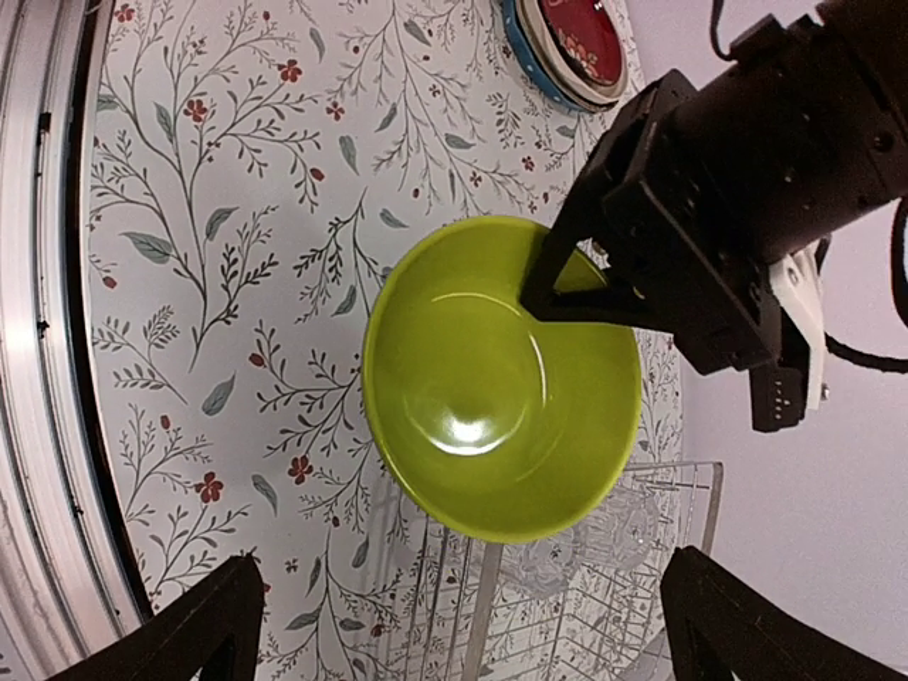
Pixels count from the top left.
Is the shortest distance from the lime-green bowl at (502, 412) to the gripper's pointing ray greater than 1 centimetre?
Yes

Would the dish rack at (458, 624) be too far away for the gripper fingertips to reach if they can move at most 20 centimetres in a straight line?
Yes

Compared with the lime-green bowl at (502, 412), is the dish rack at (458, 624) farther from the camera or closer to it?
Farther

